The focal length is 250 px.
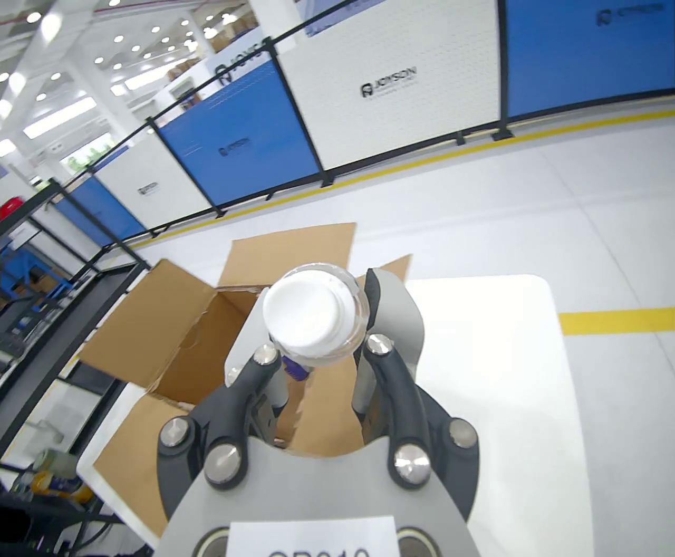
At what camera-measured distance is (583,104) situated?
5.224 ft

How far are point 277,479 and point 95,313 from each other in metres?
0.937

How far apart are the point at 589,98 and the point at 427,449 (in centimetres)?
269.7

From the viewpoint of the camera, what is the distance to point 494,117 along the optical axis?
182.3 cm

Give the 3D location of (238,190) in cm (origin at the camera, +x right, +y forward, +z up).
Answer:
(-99.2, 282.9, 96.2)

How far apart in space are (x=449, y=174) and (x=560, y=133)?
0.836m

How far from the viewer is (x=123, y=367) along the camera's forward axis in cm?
40.7

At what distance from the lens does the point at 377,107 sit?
1973mm

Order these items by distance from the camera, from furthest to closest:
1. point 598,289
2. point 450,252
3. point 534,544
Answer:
point 450,252 > point 598,289 > point 534,544

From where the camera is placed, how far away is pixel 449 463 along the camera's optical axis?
0.217ft

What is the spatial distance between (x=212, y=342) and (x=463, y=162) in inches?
82.60

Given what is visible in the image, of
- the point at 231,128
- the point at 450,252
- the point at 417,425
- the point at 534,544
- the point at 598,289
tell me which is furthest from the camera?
the point at 231,128

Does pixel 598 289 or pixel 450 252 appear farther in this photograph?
pixel 450 252

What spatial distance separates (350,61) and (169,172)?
2.151m

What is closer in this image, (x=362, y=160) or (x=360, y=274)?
(x=360, y=274)

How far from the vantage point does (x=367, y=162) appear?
91.60 inches

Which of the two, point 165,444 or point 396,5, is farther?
point 396,5

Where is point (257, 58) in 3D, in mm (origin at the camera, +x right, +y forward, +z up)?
(-542, 1915, 1728)

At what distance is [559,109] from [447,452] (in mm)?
2631

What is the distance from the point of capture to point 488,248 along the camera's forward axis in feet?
4.226

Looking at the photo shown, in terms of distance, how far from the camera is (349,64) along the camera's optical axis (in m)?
1.792

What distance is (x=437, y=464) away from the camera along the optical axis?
68 mm

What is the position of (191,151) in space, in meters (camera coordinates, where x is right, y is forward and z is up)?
(-1.378, 2.555, 1.286)
